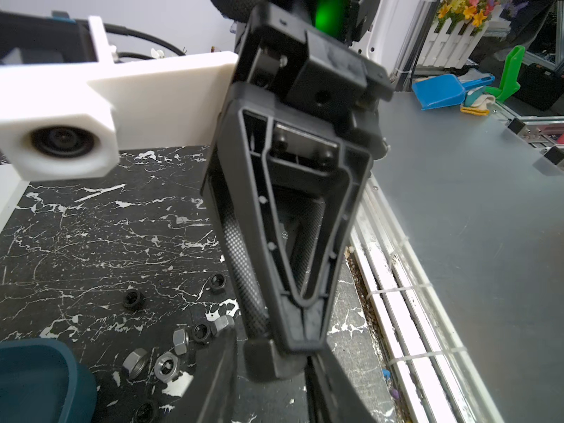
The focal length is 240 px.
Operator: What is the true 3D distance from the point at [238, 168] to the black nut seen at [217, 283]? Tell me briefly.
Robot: Close to 26.1 centimeters.
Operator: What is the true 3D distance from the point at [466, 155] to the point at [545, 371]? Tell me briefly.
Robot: Close to 38.4 centimeters.
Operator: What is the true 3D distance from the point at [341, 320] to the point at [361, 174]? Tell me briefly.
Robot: Close to 24.2 centimeters.
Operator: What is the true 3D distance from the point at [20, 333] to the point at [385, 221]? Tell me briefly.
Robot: Close to 51.0 centimeters.
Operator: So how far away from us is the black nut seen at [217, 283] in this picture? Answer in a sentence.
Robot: Its depth is about 31.8 centimeters.
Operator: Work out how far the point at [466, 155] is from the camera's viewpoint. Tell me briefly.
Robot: Maybe 52.7 centimeters.
